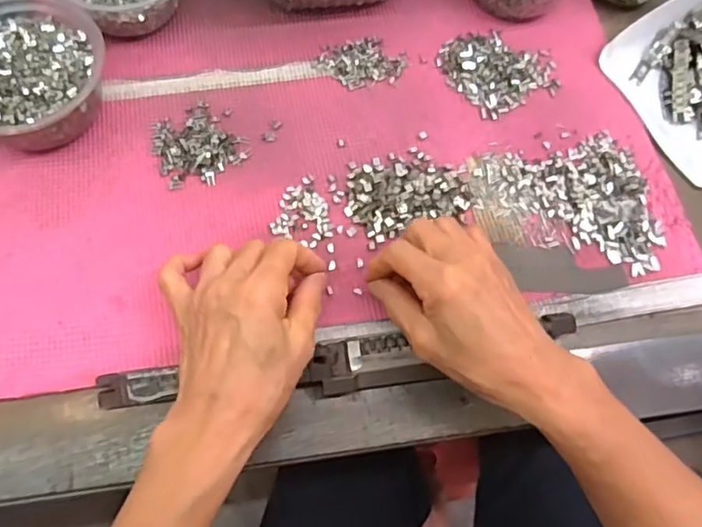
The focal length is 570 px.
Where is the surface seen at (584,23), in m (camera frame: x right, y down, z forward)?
(0.208, -0.215, 0.503)

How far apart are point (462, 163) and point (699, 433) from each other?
3.083 ft

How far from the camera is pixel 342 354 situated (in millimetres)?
384

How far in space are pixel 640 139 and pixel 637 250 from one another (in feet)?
0.336

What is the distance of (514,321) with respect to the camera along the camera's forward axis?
33.3cm

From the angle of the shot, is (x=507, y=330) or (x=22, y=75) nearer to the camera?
(x=507, y=330)

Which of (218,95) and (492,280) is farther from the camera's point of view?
(218,95)

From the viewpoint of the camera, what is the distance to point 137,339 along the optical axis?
384 mm

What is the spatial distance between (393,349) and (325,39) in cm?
26.7

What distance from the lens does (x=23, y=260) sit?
1.280 feet

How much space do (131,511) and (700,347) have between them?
0.380 m

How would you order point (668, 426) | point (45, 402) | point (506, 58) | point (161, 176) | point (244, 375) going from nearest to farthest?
1. point (244, 375)
2. point (45, 402)
3. point (161, 176)
4. point (506, 58)
5. point (668, 426)

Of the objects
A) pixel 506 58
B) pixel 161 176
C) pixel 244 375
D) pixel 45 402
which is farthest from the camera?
pixel 506 58

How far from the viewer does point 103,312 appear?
386 millimetres

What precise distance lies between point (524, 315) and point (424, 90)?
21.8 centimetres

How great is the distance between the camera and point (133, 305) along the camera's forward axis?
39.0 cm

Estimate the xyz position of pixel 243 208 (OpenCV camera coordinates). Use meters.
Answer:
(-0.080, -0.041, 0.421)

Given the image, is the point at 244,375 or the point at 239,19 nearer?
the point at 244,375

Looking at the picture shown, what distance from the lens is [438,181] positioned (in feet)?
1.413

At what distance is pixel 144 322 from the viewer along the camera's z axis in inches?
15.28

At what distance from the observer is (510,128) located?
0.463 metres

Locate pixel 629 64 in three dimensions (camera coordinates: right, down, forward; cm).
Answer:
(23.8, -17.2, 48.9)

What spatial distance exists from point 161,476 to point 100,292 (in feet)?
0.478
